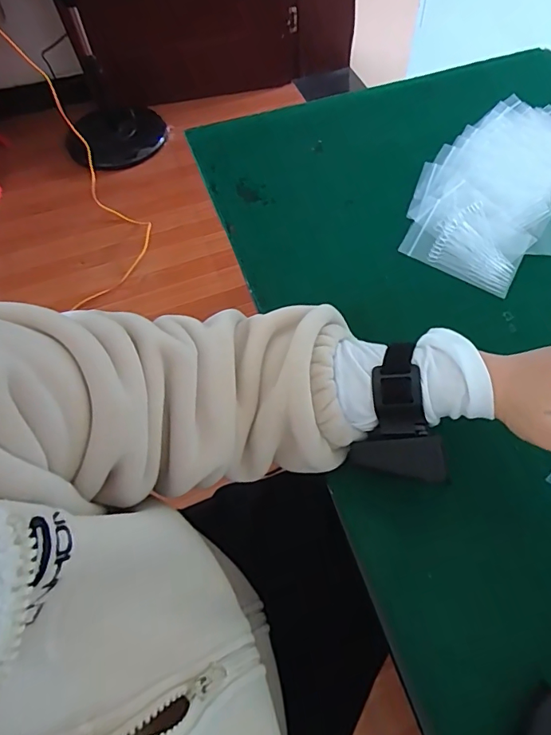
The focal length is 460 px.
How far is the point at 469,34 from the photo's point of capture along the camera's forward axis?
2.831 feet

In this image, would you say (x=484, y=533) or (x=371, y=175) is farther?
(x=371, y=175)

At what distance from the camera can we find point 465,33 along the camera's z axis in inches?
33.96

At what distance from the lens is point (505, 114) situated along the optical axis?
479mm

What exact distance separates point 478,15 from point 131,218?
115.0cm

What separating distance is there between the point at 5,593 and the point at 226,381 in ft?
0.67

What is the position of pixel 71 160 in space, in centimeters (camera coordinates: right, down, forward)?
(-70.6, -76.1, 157.2)

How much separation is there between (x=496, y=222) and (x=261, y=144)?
12.69 inches

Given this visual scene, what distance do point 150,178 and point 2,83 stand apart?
575 mm

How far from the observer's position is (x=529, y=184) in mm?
461

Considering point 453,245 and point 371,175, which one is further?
point 371,175

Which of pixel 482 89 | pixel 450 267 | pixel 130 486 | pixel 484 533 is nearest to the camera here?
pixel 130 486

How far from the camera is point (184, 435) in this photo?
346mm

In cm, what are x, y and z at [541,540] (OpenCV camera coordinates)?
(21.7, 12.7, 38.2)

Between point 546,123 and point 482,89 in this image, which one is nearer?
point 546,123

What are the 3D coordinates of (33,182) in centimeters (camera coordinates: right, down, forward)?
(-81.0, -66.8, 155.6)

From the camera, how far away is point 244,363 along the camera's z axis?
1.180ft

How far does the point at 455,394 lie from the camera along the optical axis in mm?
323

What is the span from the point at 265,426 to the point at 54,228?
1.44m

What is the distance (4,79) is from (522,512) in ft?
6.19

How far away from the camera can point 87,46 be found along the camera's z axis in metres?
1.30

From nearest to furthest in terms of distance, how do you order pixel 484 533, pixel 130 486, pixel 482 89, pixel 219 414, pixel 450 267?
pixel 130 486 → pixel 219 414 → pixel 484 533 → pixel 450 267 → pixel 482 89

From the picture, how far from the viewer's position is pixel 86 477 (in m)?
0.30
